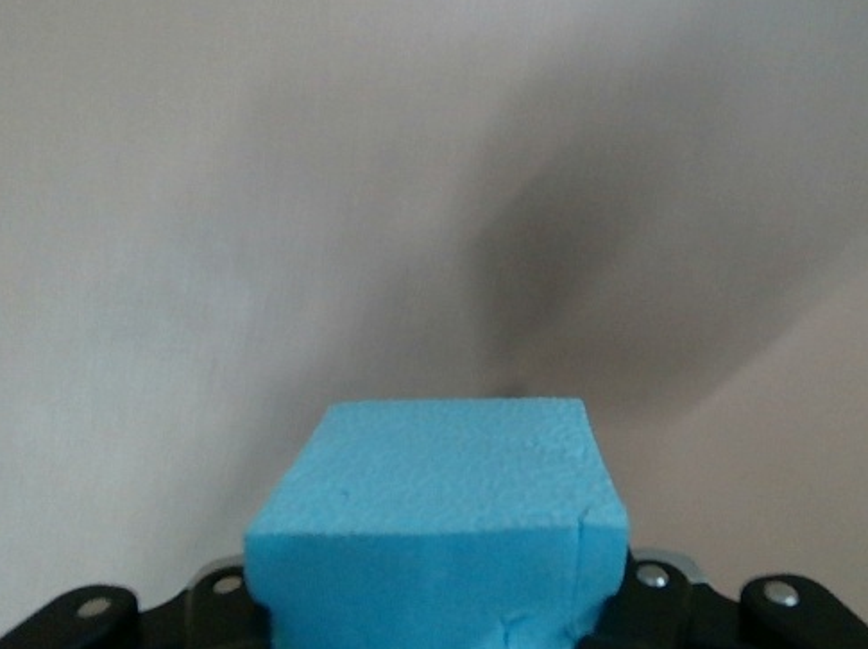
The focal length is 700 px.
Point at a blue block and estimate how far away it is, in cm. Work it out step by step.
Position in the image: (441, 539)
Edges: (246, 539), (627, 539)
Apparent size = 627 - 246 = 381 px
Actual size ≈ 5.6 cm
Depth = focal length * actual size / apparent size = 700 * 5.6 / 381 = 10.3 cm
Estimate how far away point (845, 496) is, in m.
0.22
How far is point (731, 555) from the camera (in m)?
0.23
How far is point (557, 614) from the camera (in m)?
0.10
